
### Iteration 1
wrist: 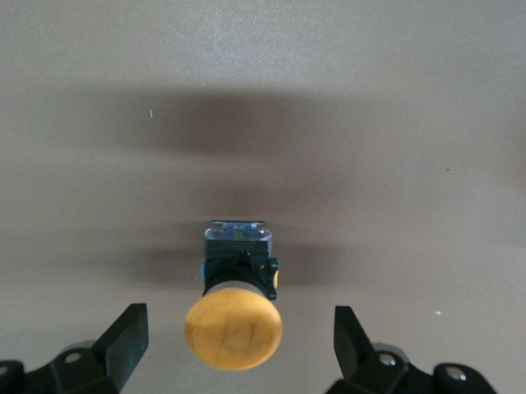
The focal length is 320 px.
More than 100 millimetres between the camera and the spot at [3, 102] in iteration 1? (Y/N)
Y.
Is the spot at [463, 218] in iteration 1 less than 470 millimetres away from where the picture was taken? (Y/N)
Y.

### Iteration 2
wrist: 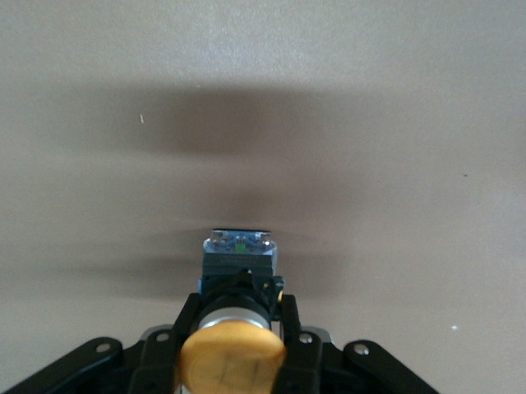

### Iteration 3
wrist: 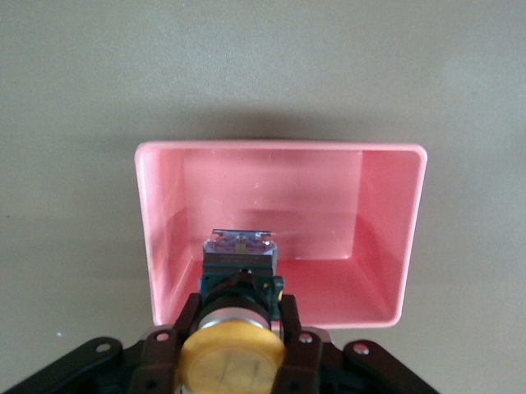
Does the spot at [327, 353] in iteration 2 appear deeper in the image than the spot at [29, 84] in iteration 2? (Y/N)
N.
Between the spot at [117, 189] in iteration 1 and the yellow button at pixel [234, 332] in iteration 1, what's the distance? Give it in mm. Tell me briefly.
About 109 millimetres.
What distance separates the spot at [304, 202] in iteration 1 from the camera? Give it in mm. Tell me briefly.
189 millimetres from the camera.
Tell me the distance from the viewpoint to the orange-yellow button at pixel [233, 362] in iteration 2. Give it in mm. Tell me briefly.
About 105 millimetres from the camera.
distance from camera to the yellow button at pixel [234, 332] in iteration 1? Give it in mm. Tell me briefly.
I'd estimate 120 millimetres.
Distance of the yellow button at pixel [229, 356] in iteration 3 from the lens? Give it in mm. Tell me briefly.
Close to 111 millimetres.
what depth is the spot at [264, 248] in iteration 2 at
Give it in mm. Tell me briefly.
It's about 159 millimetres away.
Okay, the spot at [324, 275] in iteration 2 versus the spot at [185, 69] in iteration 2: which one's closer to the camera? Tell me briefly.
It's the spot at [185, 69] in iteration 2.
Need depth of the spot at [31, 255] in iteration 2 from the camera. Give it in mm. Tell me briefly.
Roughly 174 millimetres from the viewpoint.
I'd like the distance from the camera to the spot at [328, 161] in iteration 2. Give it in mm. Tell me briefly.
Approximately 165 millimetres.
